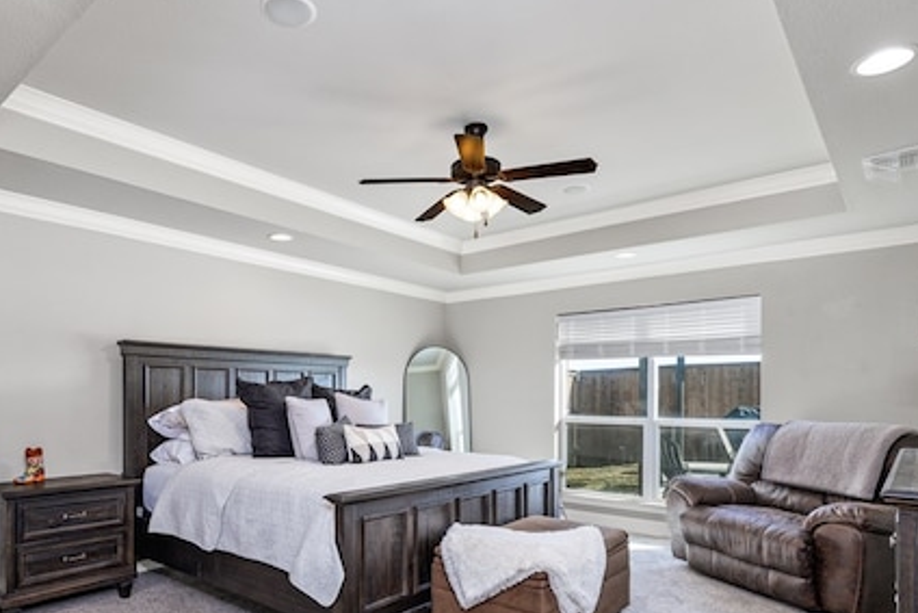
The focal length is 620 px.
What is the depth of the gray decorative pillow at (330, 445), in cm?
373.4
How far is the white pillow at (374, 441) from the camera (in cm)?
391.9
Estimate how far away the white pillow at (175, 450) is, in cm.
403.5
